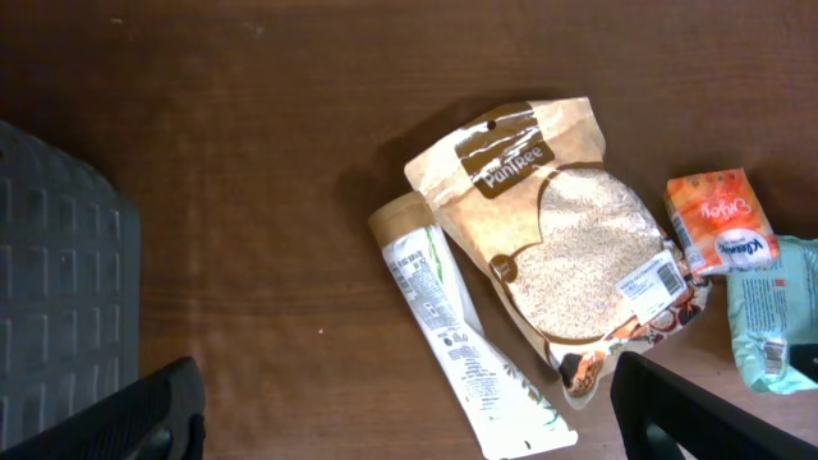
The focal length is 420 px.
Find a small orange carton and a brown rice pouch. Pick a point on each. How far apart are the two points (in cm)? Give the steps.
Small orange carton: at (720, 221), depth ≈ 30.9 cm
Brown rice pouch: at (552, 225), depth ≈ 33.0 cm
Offset across the image ≈ 12.0 cm
Depth offset = 33.0 − 30.9 = 2.1 cm
Distance = √(offset across the image² + depth offset²) = √(12.0² + 2.1²) = 12.2 cm
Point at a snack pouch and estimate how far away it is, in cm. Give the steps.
Pixel: (771, 293)
Edges: (772, 266), (772, 391)
Size in pixels = 391 − 266 = 125 px
True size ≈ 9.3 cm
Depth = focal length × true size ÷ size in pixels = 420 × 9.3 ÷ 125 = 31.2 cm
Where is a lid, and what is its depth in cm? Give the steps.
Pixel: (404, 216)
Edges: (371, 230), (426, 206)
Size in pixels = √((426 − 371)² + (230 − 206)²) = 60 px
True size ≈ 4.5 cm
Depth = focal length × true size ÷ size in pixels = 420 × 4.5 ÷ 60 = 31.5 cm
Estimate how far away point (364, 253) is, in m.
0.345
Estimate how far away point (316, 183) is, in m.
0.352
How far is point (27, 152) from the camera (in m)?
0.231
